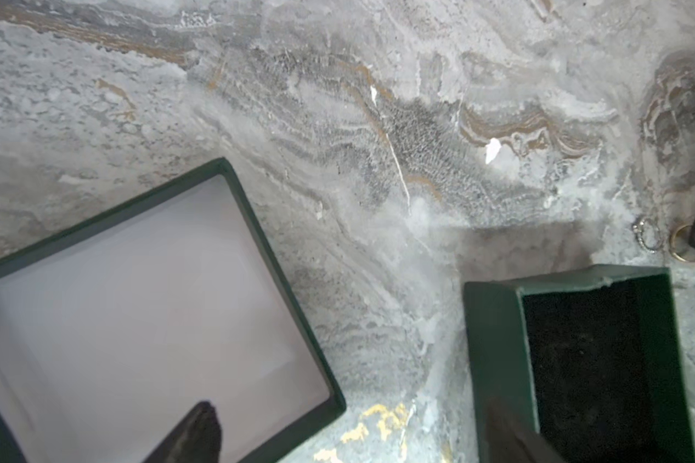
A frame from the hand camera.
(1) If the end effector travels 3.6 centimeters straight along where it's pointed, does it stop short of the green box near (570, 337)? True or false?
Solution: True
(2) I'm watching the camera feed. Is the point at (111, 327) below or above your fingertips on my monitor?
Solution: Above
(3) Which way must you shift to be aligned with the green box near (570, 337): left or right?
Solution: Right
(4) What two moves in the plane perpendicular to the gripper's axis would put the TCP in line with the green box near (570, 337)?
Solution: Right by 8.9 centimeters, down by 2.4 centimeters
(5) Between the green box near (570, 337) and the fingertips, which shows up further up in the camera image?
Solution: The green box near (570, 337)
